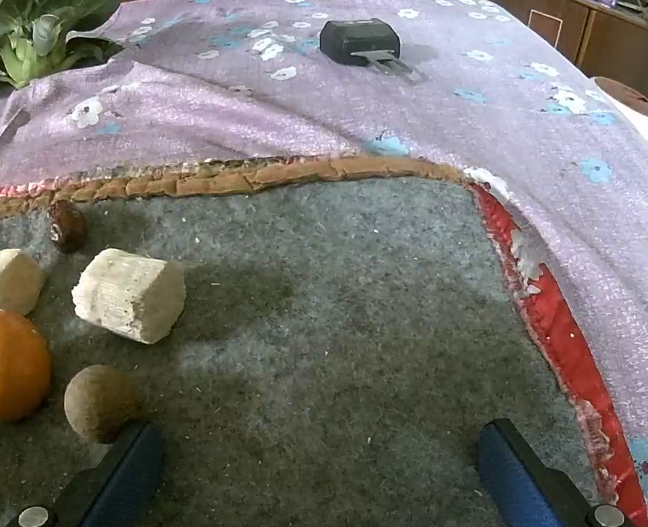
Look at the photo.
The surface at (108, 369) sits 10 cm from the camera.
Out of the surface at (460, 454) and the surface at (569, 32), closest to the camera is the surface at (460, 454).
The range from the camera to the surface at (519, 517) is 8 cm.
In terms of distance to the camera, between the surface at (207, 509) and the surface at (82, 498) the larger belongs to the surface at (207, 509).
The photo places the surface at (480, 108) at a depth of 25 cm.
From the surface at (480, 108) to the surface at (569, 32) it is 119 cm.
